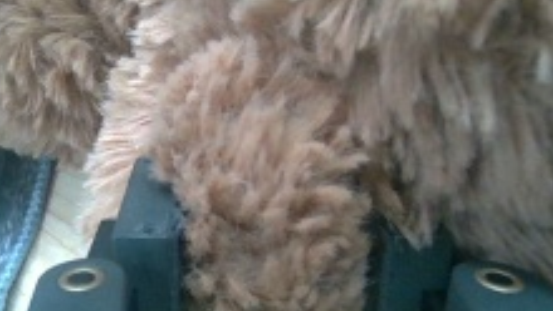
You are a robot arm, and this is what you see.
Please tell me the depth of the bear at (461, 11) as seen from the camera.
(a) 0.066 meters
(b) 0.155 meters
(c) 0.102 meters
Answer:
a
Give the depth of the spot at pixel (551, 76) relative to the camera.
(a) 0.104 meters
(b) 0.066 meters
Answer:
b
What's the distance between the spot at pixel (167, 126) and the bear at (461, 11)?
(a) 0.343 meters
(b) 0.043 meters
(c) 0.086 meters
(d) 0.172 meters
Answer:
b
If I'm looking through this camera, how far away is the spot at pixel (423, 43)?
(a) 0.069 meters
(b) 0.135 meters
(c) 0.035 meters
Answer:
a
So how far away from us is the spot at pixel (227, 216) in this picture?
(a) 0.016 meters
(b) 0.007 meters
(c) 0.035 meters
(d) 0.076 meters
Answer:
d
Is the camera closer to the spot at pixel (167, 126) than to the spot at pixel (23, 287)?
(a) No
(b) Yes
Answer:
b
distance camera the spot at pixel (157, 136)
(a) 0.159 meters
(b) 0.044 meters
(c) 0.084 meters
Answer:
c
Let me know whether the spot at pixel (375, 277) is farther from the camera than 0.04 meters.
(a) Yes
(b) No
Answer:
a
